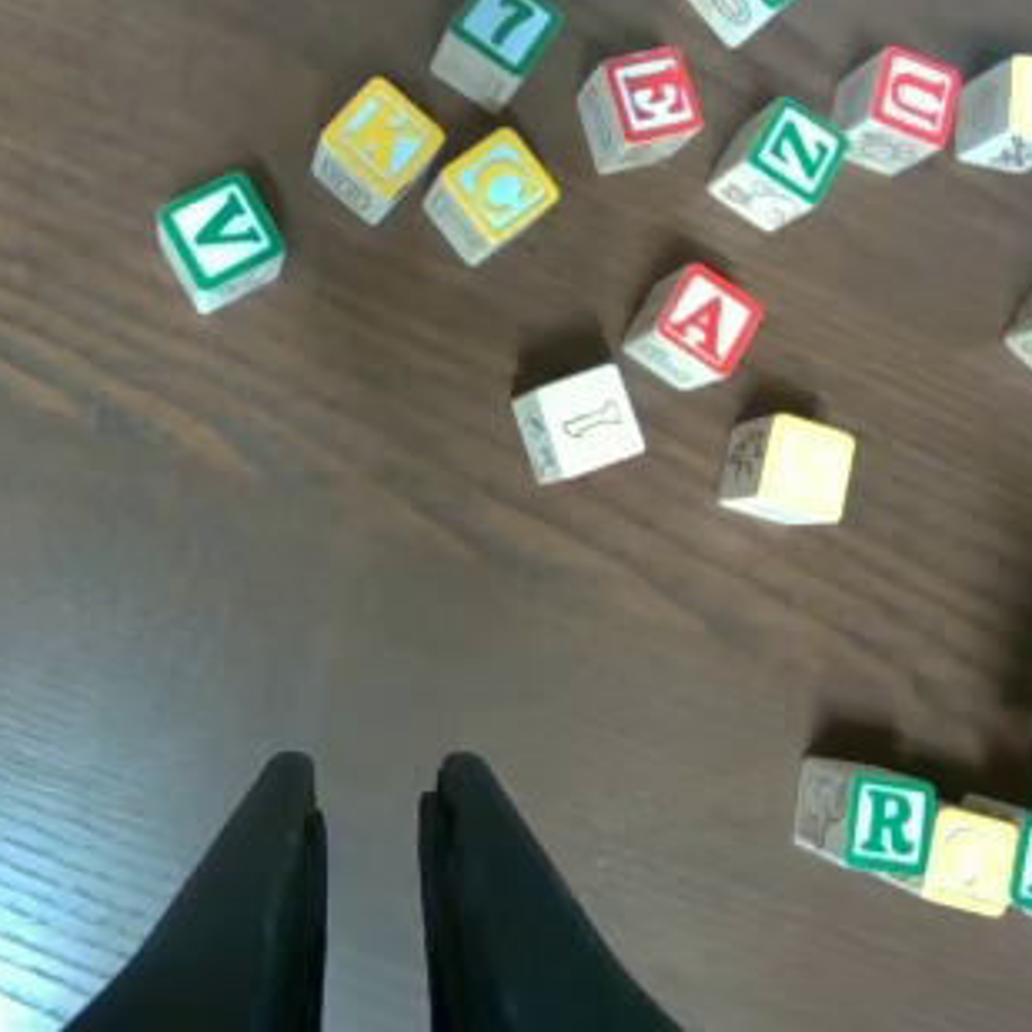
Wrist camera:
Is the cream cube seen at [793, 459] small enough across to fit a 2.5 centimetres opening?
No.
